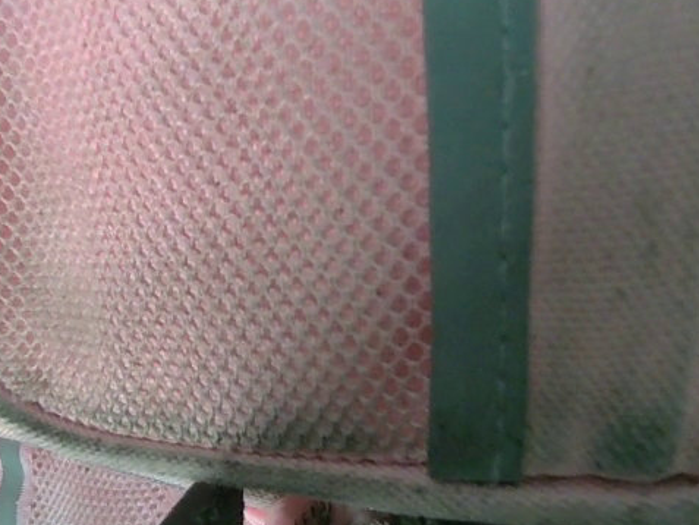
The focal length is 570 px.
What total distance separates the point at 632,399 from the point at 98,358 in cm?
7.4

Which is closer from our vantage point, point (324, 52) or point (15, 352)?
point (324, 52)

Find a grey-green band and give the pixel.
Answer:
(481, 198)

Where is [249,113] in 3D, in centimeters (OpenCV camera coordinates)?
(-1.2, -1.8, 7.0)

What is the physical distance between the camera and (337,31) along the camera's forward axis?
0.07 m

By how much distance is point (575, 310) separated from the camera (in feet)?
0.24

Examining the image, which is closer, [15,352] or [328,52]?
[328,52]

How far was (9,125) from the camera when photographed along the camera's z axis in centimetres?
7.9

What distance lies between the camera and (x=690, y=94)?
65 mm

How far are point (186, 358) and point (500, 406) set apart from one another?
43 millimetres

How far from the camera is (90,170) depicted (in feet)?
0.26

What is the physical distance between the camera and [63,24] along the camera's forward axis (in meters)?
0.07

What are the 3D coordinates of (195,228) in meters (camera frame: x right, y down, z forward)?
(-0.020, -0.005, 0.075)

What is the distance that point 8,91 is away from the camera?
0.256 ft

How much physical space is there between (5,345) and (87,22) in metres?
0.05

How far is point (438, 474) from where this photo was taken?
0.244 ft
